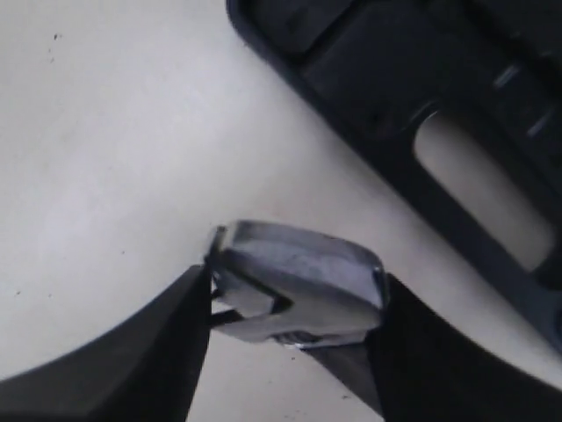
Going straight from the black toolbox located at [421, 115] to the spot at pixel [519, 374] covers 112 mm.
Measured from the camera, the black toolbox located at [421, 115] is 165 mm away.
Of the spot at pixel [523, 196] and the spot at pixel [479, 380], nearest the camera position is the spot at pixel [479, 380].
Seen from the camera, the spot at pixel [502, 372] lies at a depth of 70 mm.
